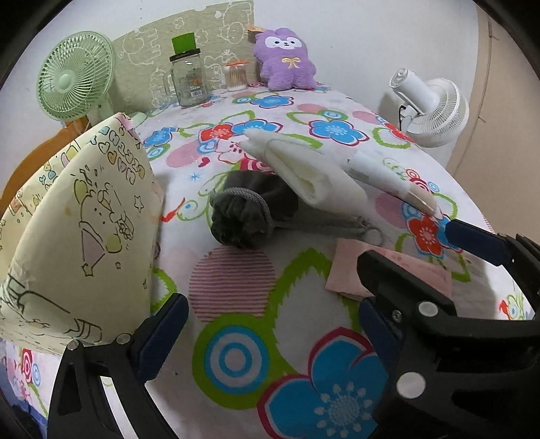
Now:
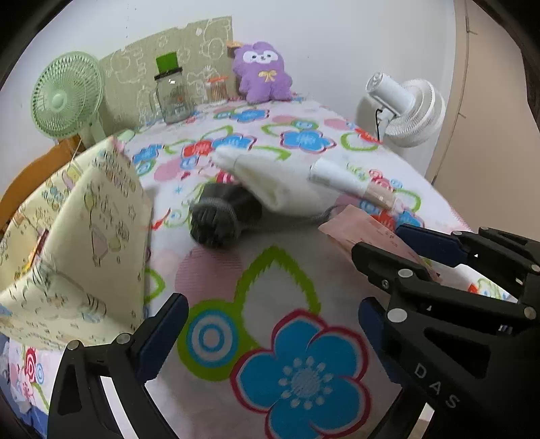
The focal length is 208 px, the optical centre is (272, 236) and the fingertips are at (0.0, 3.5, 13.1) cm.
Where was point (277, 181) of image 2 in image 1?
[316, 170]
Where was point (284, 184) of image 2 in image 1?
[324, 174]
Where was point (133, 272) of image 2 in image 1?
[137, 278]
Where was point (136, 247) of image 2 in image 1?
[143, 245]
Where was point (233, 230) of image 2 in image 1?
[265, 226]
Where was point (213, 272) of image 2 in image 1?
[238, 278]
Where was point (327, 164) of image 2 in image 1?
[364, 158]
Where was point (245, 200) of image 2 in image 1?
[277, 192]
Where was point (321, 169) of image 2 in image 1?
[359, 163]
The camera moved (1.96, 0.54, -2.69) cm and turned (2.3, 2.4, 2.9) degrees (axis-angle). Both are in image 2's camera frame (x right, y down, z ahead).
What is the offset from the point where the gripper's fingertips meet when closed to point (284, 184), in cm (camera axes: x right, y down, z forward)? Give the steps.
Same point in image 1: (324, 174)
Lens distortion: too large to triangulate
Depth ≈ 14.2 cm
Right of the camera = (x − centre x) × depth / focal length = (284 − 272) × 14.2 / 208 = 0.8 cm
Down from the camera = (y − centre y) × depth / focal length = (184 − 236) × 14.2 / 208 = -3.5 cm
Offset = (right, down, depth) − fingertips = (0.8, -3.5, 14.2) − (0.0, 3.5, 13.1) = (0.8, -7.0, 1.1) cm
Between the fingers? no
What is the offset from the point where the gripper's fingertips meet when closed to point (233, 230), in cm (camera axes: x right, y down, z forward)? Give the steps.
Same point in image 1: (265, 226)
Lens distortion: small
Corrected for the turn = (265, 226) rotated by (-2.3, -2.4, -2.9) degrees = (256, 235)
Parallax in x = 256 − 233 = 23 px
Pixels from centre = 256 − 272 = -16 px
Depth = (focal length × move right − pixels from centre × move ahead) / parallax = (208 × 1.96 − (-16) × (-2.69)) / 23 = (407.68 − 43.04) / 23 = 364.64 / 23 = 15.9 cm
Right of the camera = (x − centre x) × depth / focal length = (233 − 272) × 15.9 / 208 = -3.0 cm
Down from the camera = (y − centre y) × depth / focal length = (230 − 236) × 15.9 / 208 = -0.5 cm
Offset = (right, down, depth) − fingertips = (-3.0, -0.5, 15.9) − (0.0, 3.5, 13.1) = (-3.0, -4.0, 2.8) cm
Between the fingers? no
